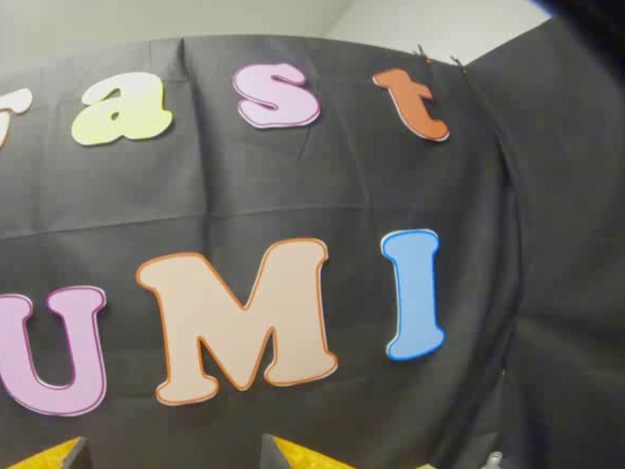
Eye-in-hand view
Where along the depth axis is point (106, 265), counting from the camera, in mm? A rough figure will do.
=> ~558 millimetres
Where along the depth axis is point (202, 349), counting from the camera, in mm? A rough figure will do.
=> ~576 millimetres
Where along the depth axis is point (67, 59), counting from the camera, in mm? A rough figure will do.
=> ~663 millimetres
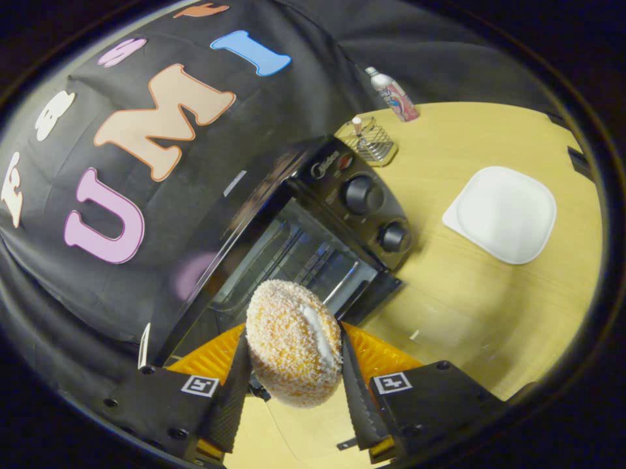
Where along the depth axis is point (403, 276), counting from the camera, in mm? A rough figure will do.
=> ~240 millimetres
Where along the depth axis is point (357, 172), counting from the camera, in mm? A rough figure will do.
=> ~156 millimetres
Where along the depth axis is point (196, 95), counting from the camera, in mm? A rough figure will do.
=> ~414 millimetres
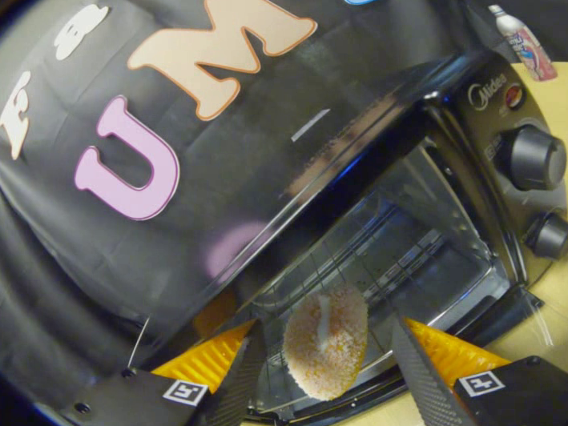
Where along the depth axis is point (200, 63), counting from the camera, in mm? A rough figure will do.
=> ~475 millimetres
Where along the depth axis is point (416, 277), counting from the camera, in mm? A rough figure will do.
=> ~215 millimetres
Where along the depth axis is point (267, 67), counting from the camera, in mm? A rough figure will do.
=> ~494 millimetres
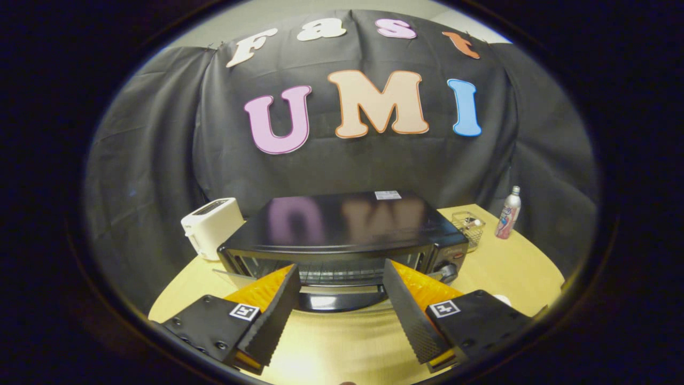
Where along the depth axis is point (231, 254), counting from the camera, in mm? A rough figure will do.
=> ~190 millimetres
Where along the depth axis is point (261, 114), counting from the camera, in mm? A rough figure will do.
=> ~564 millimetres
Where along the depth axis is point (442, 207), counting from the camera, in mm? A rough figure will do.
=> ~713 millimetres
